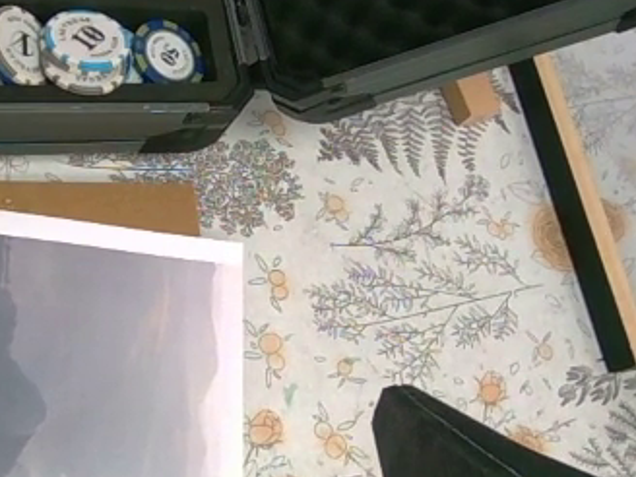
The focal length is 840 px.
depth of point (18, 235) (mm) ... 381
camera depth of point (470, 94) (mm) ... 539
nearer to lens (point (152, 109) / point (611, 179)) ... point (152, 109)
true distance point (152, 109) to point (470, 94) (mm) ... 227
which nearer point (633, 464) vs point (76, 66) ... point (76, 66)
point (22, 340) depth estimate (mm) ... 364
